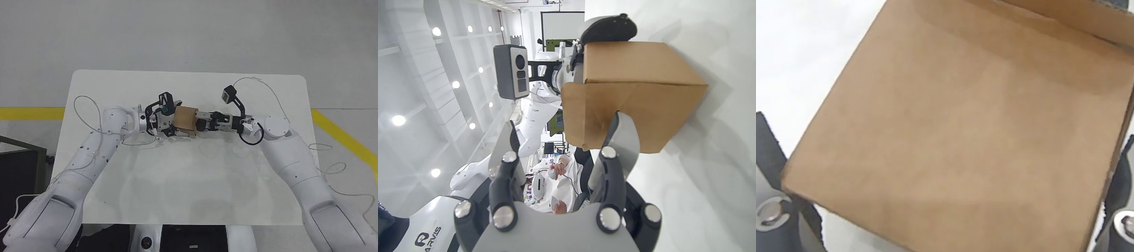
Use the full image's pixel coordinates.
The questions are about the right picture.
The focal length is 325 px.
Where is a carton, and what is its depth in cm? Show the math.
Position in the image: (966, 126)
Edges: (845, 67), (1113, 172)
Size in pixels = sqrt((1113 - 845)^2 + (172 - 67)^2) = 288 px
Actual size: about 8.9 cm
Distance = focal length * actual size / size in pixels = 325 * 8.9 / 288 = 10.0 cm
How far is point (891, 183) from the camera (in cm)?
8.7
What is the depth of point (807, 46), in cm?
21.0
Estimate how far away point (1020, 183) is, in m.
0.09
